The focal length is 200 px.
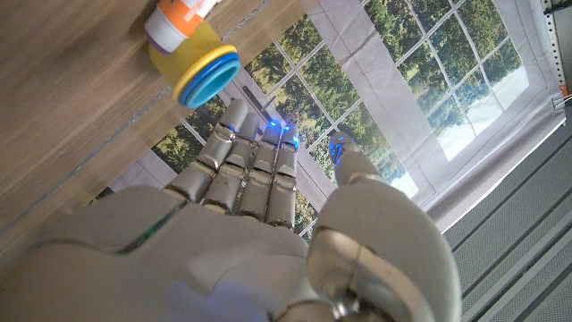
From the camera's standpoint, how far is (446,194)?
0.758 m

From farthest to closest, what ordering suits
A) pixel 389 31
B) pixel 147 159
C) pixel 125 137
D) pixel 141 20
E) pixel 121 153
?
1. pixel 389 31
2. pixel 147 159
3. pixel 121 153
4. pixel 125 137
5. pixel 141 20

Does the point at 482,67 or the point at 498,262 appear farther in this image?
the point at 498,262

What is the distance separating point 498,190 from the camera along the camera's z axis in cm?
137.0

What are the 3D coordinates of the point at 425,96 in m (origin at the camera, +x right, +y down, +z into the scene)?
(0.456, -0.222, 0.668)

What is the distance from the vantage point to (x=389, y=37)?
61.3 cm

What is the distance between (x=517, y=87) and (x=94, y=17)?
112.3cm

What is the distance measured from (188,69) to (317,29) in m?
0.512

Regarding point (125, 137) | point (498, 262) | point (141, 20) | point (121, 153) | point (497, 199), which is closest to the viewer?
point (141, 20)

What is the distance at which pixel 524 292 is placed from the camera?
3.189 ft

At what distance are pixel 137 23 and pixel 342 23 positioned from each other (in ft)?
1.902

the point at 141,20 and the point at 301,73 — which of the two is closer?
the point at 141,20

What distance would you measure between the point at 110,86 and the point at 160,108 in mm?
157

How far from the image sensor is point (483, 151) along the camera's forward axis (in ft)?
2.450

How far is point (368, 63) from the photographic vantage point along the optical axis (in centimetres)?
61.6

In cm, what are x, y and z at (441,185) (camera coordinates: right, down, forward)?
(56.6, 6.0, 74.6)

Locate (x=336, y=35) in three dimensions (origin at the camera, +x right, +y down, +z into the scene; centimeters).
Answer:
(13.8, -35.9, 58.5)

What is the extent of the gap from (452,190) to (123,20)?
976 mm

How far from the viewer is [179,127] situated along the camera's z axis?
1.801 feet

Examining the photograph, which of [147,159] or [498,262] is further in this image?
[498,262]

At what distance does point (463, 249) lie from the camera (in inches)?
49.81

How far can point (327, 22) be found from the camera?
1.887 feet

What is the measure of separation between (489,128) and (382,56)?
0.490 metres
